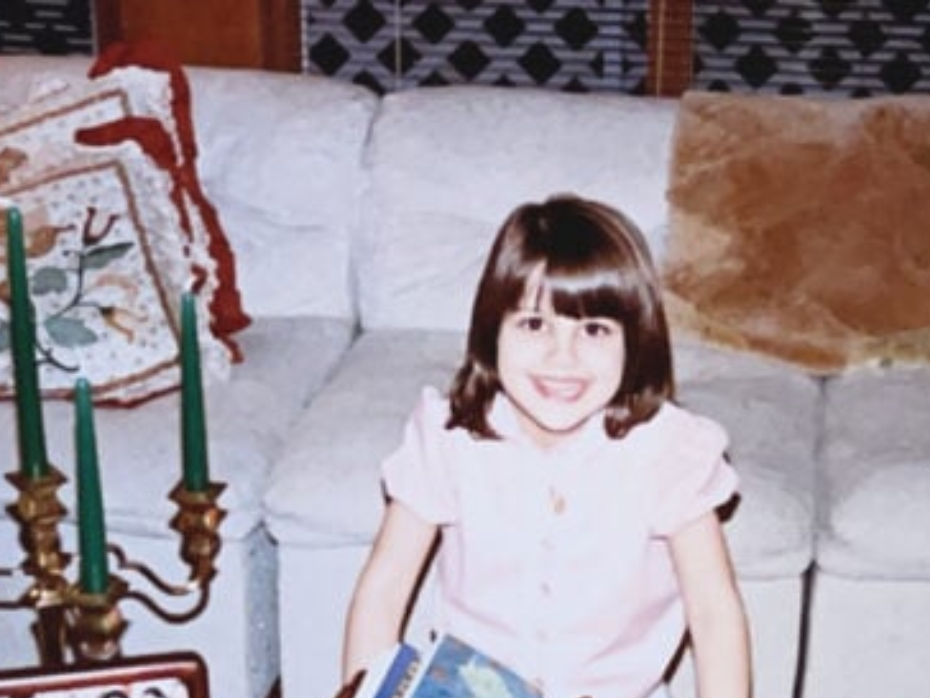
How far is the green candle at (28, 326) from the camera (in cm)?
165.6
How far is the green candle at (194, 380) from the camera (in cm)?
182.1
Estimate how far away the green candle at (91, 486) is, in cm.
166.5
